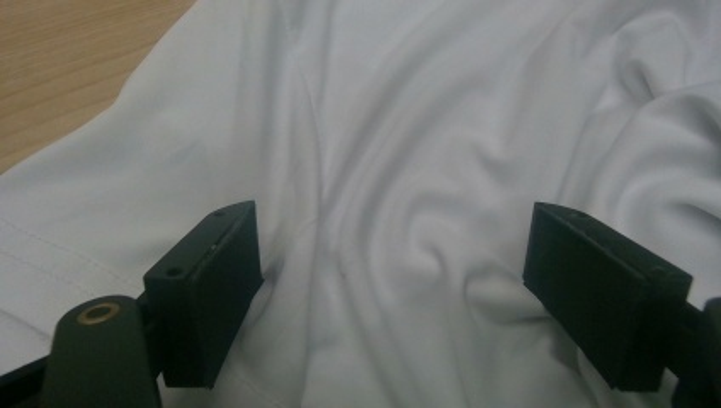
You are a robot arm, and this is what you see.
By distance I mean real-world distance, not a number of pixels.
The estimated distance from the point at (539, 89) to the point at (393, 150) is 5.6 cm.
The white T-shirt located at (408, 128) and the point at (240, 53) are 6.3 cm apart.
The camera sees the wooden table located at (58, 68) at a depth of 13.5 cm.
